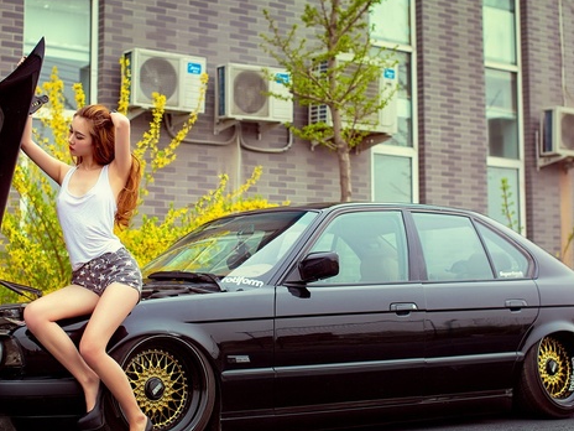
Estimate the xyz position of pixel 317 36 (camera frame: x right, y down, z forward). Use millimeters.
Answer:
(313, -1847, 11618)

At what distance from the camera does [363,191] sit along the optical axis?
13428mm

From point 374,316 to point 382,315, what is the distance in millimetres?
64

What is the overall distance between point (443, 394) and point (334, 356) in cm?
87

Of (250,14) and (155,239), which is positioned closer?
(155,239)

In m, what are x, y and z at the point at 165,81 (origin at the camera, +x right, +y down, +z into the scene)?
(-1.24, -1.37, 11.43)

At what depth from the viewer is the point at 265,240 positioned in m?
6.52

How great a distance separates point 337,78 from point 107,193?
20.6 ft

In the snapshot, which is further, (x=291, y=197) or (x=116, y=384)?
(x=291, y=197)

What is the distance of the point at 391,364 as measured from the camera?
6.48 metres

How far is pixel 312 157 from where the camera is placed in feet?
42.8

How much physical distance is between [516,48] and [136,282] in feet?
36.0

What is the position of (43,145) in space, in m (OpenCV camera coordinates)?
(-2.25, -0.65, 10.41)

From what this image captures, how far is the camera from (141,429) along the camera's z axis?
5.34 meters

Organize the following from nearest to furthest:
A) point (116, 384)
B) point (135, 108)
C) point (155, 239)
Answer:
point (116, 384), point (155, 239), point (135, 108)

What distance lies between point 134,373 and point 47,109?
5.72m

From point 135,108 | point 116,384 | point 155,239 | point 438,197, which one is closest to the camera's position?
point 116,384

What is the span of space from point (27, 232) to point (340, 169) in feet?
12.7

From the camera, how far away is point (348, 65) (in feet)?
39.2

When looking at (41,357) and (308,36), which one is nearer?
(41,357)

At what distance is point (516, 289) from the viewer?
7213 millimetres

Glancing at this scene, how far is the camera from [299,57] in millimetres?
11861

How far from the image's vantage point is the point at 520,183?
15.4 m
